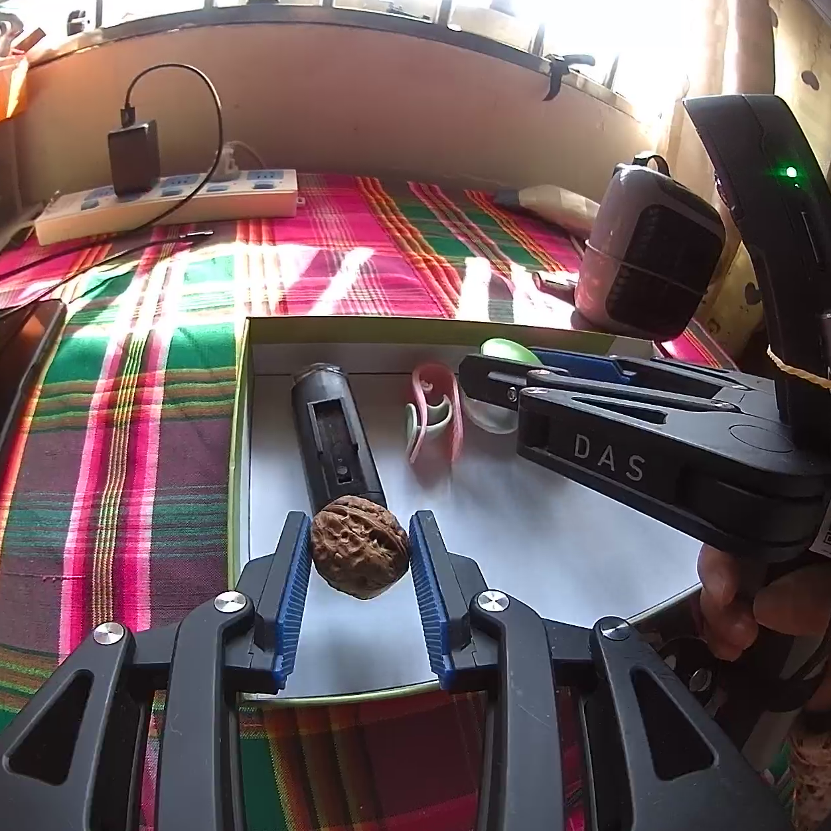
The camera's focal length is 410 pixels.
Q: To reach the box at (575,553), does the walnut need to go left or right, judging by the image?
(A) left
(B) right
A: B
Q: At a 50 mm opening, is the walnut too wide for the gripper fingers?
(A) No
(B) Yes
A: A
